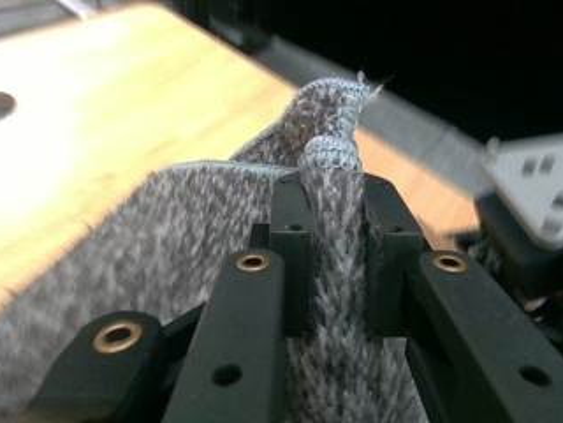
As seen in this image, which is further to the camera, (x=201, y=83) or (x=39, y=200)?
(x=201, y=83)

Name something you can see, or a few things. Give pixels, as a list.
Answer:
- cloth (196, 238)

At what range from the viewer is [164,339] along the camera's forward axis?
66 millimetres

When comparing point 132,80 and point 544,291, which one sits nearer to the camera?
point 544,291

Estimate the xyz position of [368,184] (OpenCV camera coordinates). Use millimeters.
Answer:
(26, -8, 110)

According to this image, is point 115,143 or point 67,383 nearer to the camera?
point 67,383

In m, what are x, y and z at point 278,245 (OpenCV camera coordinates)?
(0.000, 0.008, 0.086)

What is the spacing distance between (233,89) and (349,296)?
37.9 cm

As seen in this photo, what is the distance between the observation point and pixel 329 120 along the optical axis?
0.146 metres

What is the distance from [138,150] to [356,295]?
0.305m

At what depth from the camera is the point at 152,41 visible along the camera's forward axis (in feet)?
1.509

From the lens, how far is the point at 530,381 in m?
0.051

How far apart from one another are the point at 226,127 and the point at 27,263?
0.204 m

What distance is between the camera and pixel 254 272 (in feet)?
0.245

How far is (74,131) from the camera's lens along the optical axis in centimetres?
35.1

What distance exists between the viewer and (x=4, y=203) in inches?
11.61

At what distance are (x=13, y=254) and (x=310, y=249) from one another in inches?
10.42

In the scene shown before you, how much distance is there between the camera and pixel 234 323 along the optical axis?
0.202 ft
